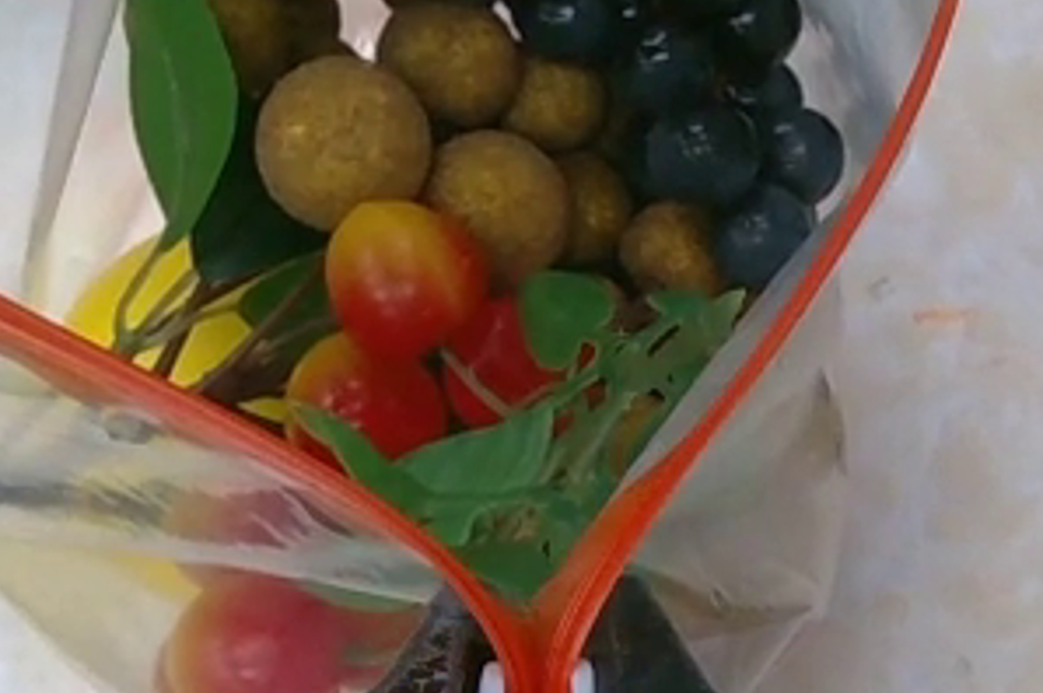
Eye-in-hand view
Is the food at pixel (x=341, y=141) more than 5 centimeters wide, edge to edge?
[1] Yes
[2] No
[2]
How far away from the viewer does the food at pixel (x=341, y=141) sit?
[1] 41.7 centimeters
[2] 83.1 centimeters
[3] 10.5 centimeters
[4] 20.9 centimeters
[4]
